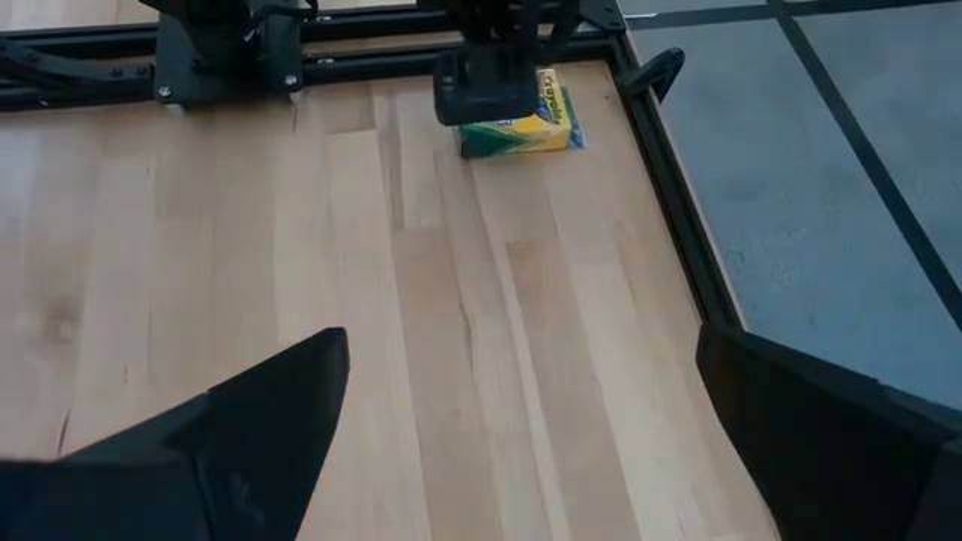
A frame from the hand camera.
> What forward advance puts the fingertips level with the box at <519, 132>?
Roughly 14 inches ahead of the tips.
